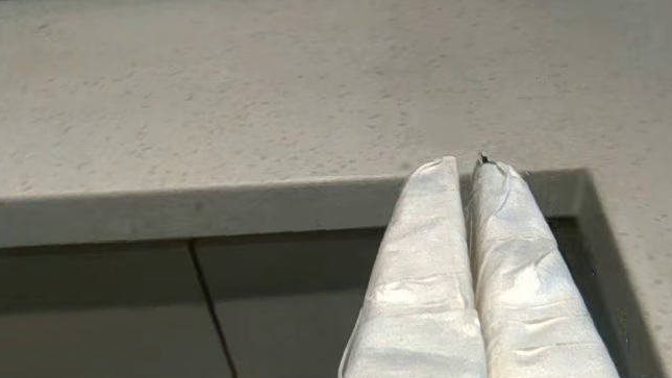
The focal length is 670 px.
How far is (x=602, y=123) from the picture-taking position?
0.35 m

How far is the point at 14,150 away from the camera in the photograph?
37.1 cm

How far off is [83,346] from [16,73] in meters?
0.17

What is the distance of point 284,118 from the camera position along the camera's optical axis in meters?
0.37

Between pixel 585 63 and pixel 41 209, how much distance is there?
303mm

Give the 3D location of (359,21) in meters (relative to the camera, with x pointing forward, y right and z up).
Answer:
(0.426, 0.016, 0.104)

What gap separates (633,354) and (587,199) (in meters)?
0.08

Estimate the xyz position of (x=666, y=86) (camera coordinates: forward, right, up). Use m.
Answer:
(0.359, 0.183, 0.057)

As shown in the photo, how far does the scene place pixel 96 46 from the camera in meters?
0.43

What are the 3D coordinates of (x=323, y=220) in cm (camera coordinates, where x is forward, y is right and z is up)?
(34.9, -0.6, -1.6)

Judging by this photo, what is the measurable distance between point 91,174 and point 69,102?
6.5 cm

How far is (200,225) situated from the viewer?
0.35 metres

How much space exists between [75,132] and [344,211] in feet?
0.50

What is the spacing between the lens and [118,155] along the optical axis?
0.36 m

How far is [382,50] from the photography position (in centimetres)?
40.2

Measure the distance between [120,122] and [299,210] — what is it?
0.11 meters

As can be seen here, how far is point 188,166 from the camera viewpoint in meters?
0.35

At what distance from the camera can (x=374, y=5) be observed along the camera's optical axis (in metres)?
0.44
